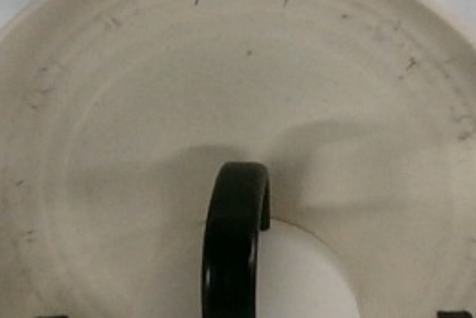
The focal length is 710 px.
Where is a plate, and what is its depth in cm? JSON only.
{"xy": [175, 61], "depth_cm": 26.5}
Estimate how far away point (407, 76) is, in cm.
26.3
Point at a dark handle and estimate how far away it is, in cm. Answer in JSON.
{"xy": [241, 199], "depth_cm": 22.7}
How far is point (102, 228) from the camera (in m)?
0.289
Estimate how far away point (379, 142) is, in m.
0.272
